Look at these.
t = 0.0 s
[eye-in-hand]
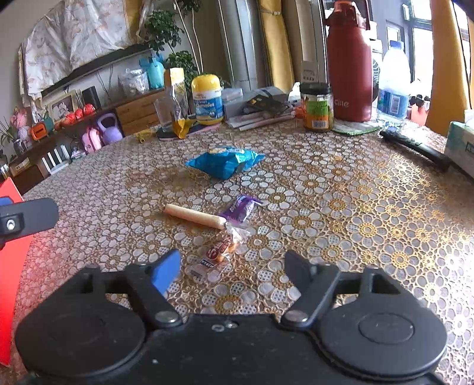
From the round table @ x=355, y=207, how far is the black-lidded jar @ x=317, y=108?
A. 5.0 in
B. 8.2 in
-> B. 8.2 in
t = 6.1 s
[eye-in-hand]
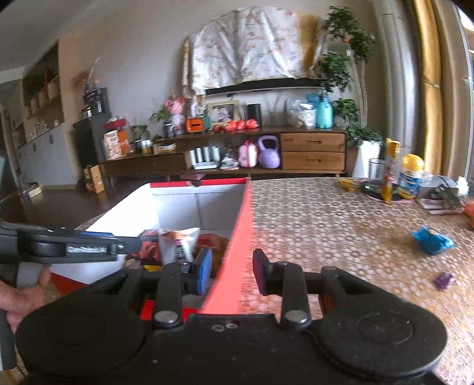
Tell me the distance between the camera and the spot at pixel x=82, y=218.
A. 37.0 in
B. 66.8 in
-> B. 66.8 in
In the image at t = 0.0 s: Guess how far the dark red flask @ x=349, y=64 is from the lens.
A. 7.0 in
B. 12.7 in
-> B. 12.7 in
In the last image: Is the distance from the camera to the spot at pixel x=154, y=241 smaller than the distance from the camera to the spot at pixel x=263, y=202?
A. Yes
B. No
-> A. Yes
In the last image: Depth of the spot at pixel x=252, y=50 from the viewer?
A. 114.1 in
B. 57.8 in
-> B. 57.8 in
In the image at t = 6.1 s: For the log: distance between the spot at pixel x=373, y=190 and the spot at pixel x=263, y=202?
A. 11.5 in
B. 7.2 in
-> A. 11.5 in
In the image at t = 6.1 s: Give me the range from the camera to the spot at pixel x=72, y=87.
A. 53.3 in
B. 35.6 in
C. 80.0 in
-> C. 80.0 in
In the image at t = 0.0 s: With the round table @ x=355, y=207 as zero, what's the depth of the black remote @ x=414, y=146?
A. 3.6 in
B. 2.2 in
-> B. 2.2 in
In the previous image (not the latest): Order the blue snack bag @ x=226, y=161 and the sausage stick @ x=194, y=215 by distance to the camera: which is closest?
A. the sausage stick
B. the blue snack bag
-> A. the sausage stick
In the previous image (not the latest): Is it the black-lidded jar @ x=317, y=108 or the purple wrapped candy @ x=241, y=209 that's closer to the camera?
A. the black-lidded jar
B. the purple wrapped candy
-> B. the purple wrapped candy
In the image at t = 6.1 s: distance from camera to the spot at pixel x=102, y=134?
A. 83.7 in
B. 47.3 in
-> A. 83.7 in
